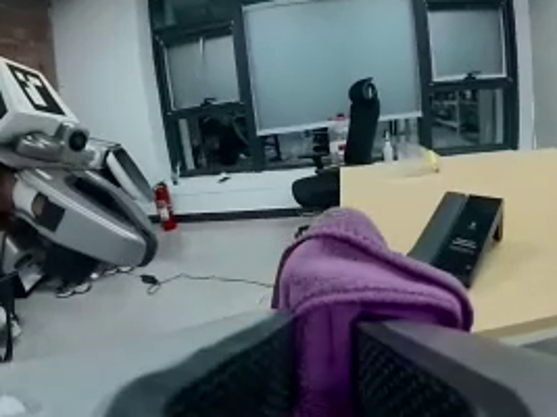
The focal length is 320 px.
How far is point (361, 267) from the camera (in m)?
0.103
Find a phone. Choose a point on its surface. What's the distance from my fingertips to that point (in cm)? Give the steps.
Where the fingertips would meet: at (305, 316), depth ≈ 10.7 cm
Phone: at (455, 228), depth ≈ 49.7 cm
Ahead = object depth − fingertip depth = 49.7 − 10.7 = 39.0 cm
Right of the fingertips ≈ 22.2 cm
Down from the fingertips ≈ 4.8 cm
Total distance = √(ahead² + right² + down²) = √(39.0² + 22.2² + 4.8²) = 45.1 cm
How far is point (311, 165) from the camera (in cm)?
278.9
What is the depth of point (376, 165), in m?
1.283
